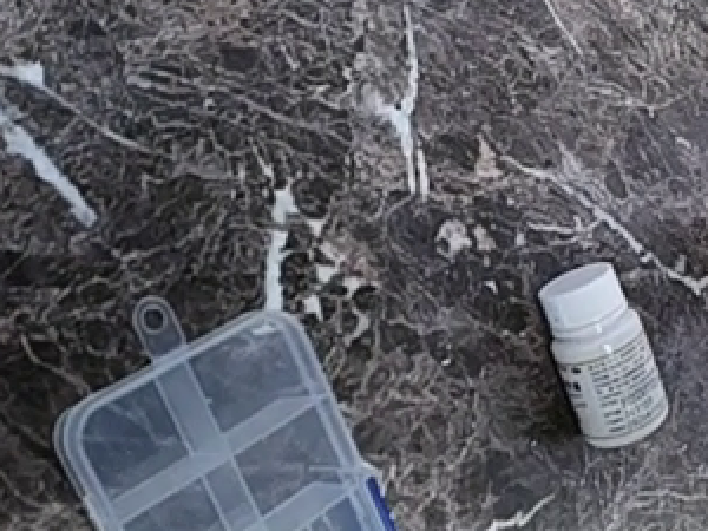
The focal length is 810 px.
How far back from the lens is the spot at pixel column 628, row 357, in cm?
about 26.5cm
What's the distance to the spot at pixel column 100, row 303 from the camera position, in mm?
about 187mm
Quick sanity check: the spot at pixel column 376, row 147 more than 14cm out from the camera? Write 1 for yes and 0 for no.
1
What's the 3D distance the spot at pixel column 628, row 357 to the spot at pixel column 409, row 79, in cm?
about 11.9cm
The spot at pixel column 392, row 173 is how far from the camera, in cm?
about 25.6cm
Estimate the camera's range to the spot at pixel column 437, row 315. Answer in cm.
about 25.6cm
